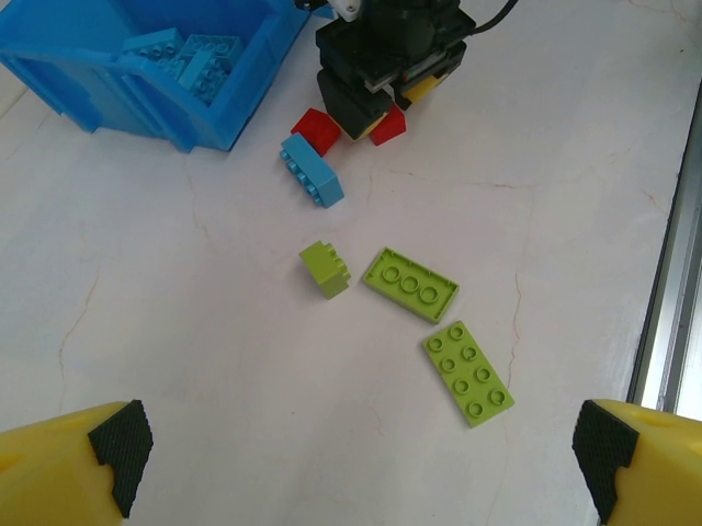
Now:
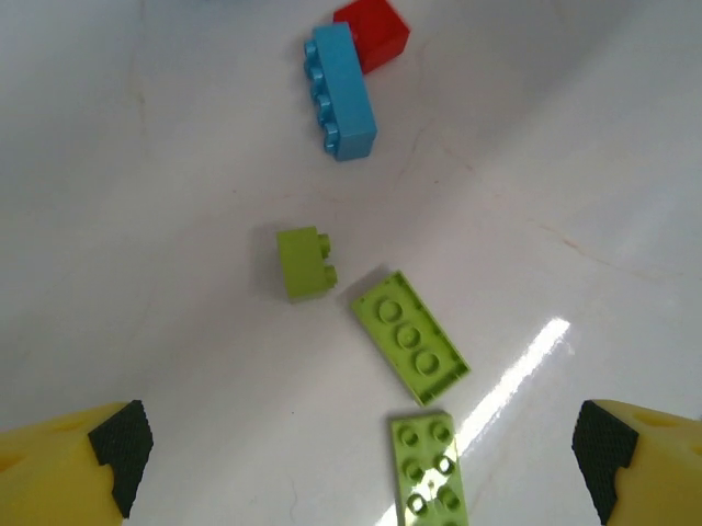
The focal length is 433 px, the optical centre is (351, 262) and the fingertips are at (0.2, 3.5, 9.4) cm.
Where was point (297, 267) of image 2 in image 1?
[317, 267]
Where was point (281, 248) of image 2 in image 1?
[305, 261]
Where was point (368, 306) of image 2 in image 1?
[376, 277]
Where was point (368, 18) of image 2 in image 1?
[310, 124]
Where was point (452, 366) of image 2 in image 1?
[447, 289]
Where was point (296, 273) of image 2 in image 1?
[318, 271]
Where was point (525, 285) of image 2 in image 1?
[480, 223]
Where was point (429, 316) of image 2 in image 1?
[416, 264]
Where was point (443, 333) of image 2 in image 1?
[431, 271]
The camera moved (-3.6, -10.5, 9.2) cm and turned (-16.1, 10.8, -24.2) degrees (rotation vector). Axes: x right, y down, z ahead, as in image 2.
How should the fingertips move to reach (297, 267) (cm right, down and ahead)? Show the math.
Same point in image 1: (317, 267)
Lens distortion: small
With the camera's turn undone = (317, 267) rotated by (16.1, -10.8, 24.2) degrees = (259, 110)
Shift in y = 110 - 267 = -157 px
Pixels from centre = 110 - 262 = -152 px
Depth = (focal length * move down - pixels from centre * move ahead) / shift = (433 * (-10.5) - (-152) * 9.2) / (-157) = (-4546.5 - (-1398.4)) / (-157) = -3148.1 / (-157) = 20.1 cm
Right of the camera = (x - centre x) * depth / focal length = (297 - 351) * 20.1 / 433 = -2.5 cm
Down from the camera = (y - centre y) * depth / focal length = (267 - 262) * 20.1 / 433 = 0.2 cm
Offset = (right, down, depth) - fingertips = (-2.5, 0.2, 20.1) - (0.2, 3.5, 9.4) = (-2.7, -3.3, 10.7) cm
Is that point where the fingertips would close? no
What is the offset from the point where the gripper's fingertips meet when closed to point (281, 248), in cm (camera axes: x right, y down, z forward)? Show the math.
Same point in image 1: (305, 261)
Lens distortion: small
With the camera's turn undone = (305, 261) rotated by (16.1, -10.8, 24.2) degrees = (249, 98)
Shift in y = 98 - 248 = -150 px
Pixels from centre = 98 - 262 = -164 px
Depth = (focal length * move down - pixels from centre * move ahead) / shift = (433 * (-10.5) - (-164) * 9.2) / (-150) = (-4546.5 - (-1508.8)) / (-150) = -3037.7 / (-150) = 20.3 cm
Right of the camera = (x - centre x) * depth / focal length = (281 - 351) * 20.3 / 433 = -3.3 cm
Down from the camera = (y - centre y) * depth / focal length = (248 - 262) * 20.3 / 433 = -0.7 cm
Offset = (right, down, depth) - fingertips = (-3.3, -0.7, 20.3) - (0.2, 3.5, 9.4) = (-3.5, -4.2, 10.9) cm
Is that point where the fingertips would close? no
